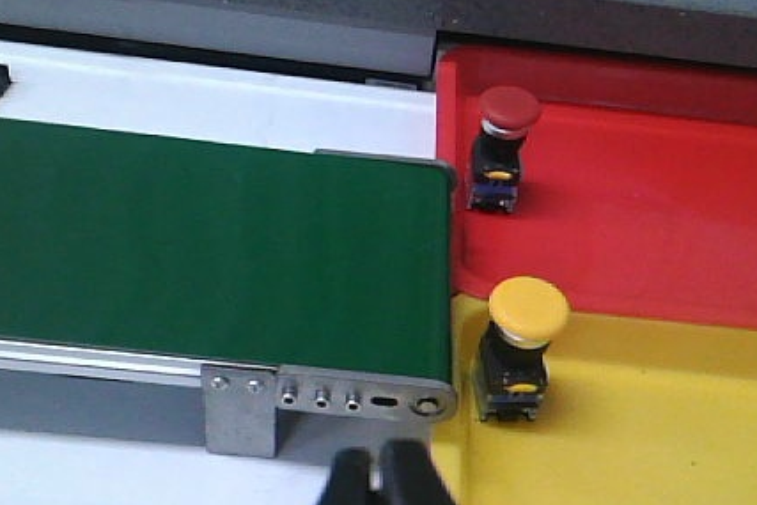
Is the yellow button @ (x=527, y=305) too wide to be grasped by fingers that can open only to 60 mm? Nope
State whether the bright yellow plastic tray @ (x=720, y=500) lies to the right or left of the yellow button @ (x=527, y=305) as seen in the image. Right
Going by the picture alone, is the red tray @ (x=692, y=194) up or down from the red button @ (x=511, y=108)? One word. Down
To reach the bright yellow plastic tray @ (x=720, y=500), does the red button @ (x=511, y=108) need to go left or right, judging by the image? Right
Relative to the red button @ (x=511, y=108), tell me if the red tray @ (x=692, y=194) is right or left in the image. Right
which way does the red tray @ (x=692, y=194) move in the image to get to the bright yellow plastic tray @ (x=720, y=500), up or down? Down
